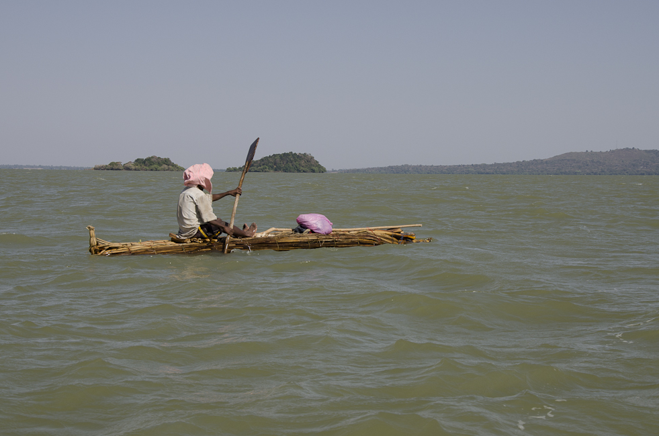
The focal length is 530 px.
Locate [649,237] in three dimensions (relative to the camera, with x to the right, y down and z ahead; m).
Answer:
(6.91, 0.42, 11.48)

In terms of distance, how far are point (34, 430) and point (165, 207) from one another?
14.8m

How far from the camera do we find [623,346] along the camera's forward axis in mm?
4538

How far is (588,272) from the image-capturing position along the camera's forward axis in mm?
7665

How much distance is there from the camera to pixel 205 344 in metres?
4.48

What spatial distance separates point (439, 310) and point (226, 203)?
15698 mm

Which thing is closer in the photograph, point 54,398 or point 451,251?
point 54,398

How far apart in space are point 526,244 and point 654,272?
10.1ft

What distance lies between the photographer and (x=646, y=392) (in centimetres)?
363

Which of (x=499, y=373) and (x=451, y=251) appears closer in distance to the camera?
(x=499, y=373)

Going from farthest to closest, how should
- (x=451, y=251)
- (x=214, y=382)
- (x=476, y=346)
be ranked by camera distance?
1. (x=451, y=251)
2. (x=476, y=346)
3. (x=214, y=382)

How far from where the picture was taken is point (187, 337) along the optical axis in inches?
185

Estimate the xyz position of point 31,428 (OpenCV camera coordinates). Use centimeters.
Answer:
(-172, 122, 310)

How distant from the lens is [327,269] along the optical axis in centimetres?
786

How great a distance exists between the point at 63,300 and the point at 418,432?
4.42 m

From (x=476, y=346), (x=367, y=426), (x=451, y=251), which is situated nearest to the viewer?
(x=367, y=426)

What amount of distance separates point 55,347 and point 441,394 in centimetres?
309

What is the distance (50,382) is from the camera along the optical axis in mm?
3685

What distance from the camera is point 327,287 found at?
21.8ft

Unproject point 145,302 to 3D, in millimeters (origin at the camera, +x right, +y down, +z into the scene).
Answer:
(-1993, 917, 5804)

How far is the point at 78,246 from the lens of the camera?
9729 mm

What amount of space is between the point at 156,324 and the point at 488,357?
2990 millimetres

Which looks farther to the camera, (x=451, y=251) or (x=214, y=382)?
(x=451, y=251)
